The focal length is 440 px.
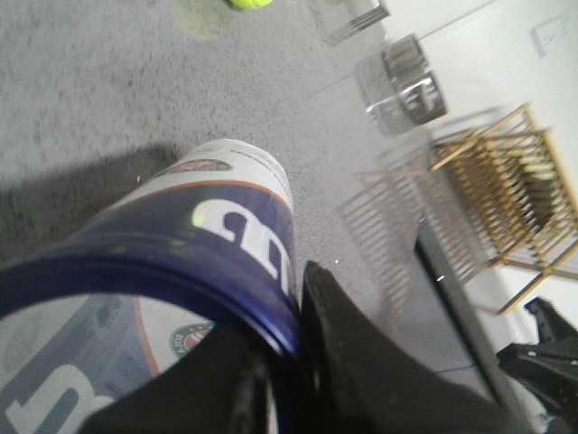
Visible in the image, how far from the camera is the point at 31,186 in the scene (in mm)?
212

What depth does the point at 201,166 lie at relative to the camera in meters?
0.155

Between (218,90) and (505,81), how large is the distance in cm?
112.2

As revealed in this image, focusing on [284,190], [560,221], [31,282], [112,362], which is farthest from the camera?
[560,221]

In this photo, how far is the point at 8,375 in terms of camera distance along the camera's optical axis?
158mm

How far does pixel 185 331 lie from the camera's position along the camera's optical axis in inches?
6.00

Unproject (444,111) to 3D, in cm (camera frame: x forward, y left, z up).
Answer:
(114.7, -39.9, 22.0)

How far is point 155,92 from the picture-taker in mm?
314

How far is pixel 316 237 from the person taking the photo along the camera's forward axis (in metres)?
0.449

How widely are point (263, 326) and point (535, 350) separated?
0.365 metres

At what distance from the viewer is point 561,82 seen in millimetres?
1215

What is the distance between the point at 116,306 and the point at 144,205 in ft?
0.207

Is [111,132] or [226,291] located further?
[111,132]

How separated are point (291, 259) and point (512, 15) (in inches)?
52.50

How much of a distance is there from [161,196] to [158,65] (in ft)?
0.786

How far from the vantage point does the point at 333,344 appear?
3.11 inches

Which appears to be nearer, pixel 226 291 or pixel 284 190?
pixel 226 291

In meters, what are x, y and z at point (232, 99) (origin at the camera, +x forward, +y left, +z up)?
(0.403, 0.052, 0.088)

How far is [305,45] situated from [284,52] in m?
0.094

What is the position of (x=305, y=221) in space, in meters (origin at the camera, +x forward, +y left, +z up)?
(0.440, -0.016, -0.024)

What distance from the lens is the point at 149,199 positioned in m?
0.116

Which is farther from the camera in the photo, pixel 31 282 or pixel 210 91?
pixel 210 91

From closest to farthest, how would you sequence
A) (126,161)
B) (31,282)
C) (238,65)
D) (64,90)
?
1. (31,282)
2. (64,90)
3. (126,161)
4. (238,65)
